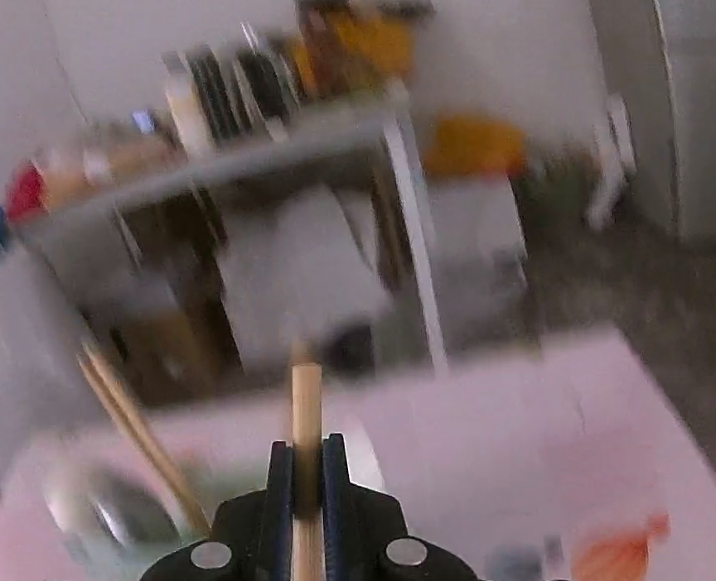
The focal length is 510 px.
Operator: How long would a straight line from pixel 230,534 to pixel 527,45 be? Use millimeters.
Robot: 2314 millimeters.
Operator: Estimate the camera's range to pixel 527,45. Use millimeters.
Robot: 1954 millimeters.
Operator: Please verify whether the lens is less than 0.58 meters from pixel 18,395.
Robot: Nope.
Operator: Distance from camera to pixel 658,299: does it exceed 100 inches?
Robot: Nope.
